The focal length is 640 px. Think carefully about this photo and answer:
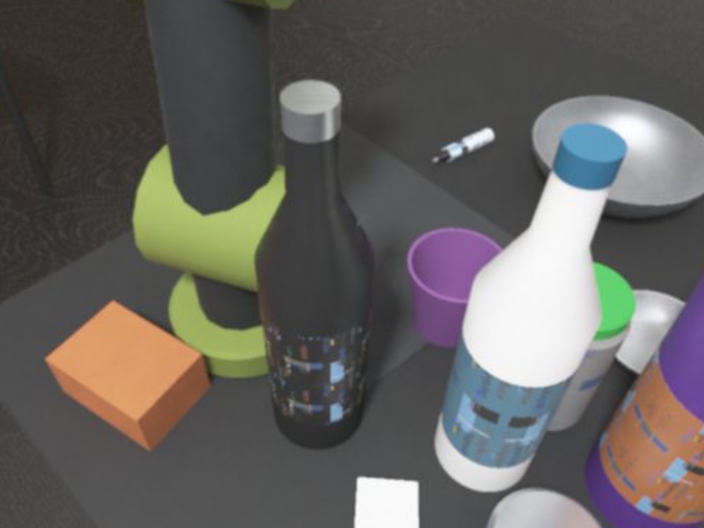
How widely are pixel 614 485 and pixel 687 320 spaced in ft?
0.52

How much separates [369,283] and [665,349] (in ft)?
0.60

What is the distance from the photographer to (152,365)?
508 millimetres

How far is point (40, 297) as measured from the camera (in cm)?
61.7

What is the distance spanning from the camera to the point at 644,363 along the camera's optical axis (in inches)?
22.74

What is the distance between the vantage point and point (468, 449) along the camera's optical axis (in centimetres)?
46.3

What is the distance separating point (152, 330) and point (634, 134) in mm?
602

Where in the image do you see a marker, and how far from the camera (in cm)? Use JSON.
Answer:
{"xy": [465, 145], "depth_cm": 77.3}

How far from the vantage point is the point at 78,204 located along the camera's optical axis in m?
1.65

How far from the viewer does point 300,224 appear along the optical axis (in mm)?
360

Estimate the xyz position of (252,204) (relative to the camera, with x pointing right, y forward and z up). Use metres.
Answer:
(-0.070, 0.454, 0.042)

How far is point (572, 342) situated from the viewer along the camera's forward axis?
36.1 cm

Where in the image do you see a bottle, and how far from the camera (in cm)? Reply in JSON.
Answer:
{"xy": [314, 280], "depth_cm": 37.3}

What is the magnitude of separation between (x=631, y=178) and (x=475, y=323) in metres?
0.47

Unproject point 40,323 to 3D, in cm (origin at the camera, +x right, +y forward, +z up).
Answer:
(-29.3, 59.6, -5.6)

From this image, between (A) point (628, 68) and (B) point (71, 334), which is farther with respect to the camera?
(A) point (628, 68)

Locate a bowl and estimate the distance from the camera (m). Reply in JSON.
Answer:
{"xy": [649, 161], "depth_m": 0.768}

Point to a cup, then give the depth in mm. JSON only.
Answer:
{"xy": [447, 276], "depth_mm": 609}

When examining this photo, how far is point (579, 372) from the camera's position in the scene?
465mm
